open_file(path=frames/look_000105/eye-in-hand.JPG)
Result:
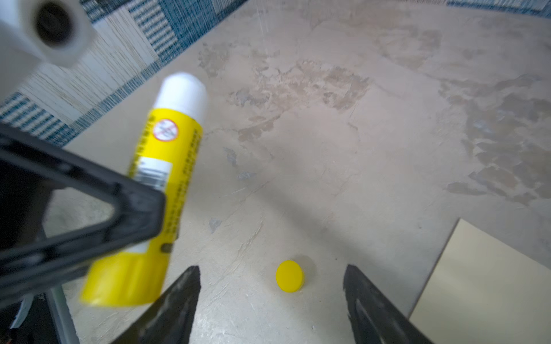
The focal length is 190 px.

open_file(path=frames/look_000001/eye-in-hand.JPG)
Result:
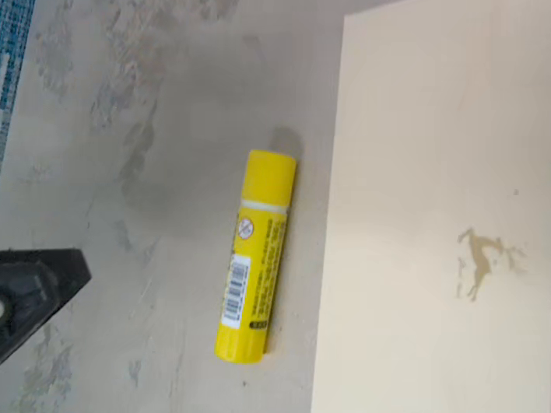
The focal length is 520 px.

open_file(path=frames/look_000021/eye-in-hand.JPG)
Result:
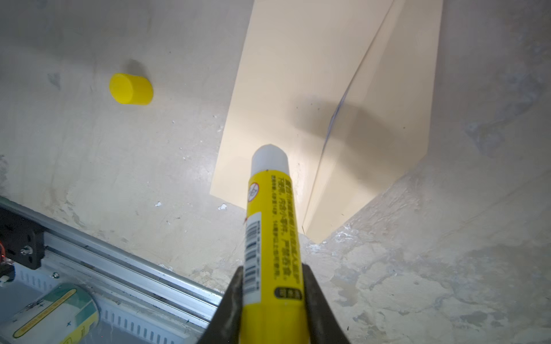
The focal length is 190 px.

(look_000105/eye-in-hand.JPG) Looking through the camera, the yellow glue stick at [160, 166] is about 80 millimeters away.
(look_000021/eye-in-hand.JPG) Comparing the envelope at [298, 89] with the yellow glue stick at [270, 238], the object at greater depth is the envelope.
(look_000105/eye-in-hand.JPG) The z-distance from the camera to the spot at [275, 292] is 194 millimeters.
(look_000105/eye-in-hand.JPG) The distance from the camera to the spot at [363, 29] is 367 millimeters.
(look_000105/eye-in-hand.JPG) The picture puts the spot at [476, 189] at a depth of 202 millimeters.
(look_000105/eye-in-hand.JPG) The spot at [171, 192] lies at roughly 80 millimeters from the camera.
